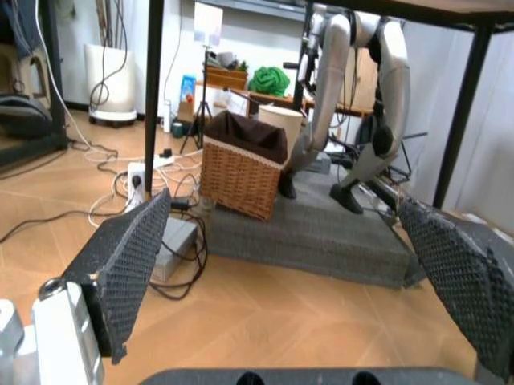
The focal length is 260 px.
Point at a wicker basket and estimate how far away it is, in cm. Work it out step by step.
Position in the image: (239, 180)
Edges: (202, 166), (275, 192)
Apparent size = sqrt((275 - 202)^2 + (192 - 166)^2) = 77 px
Actual size ≈ 28.9 cm
Depth = focal length * actual size / apparent size = 260 * 28.9 / 77 = 97.6 cm
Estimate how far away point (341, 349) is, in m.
0.742
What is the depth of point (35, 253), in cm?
86.3
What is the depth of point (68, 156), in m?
1.598
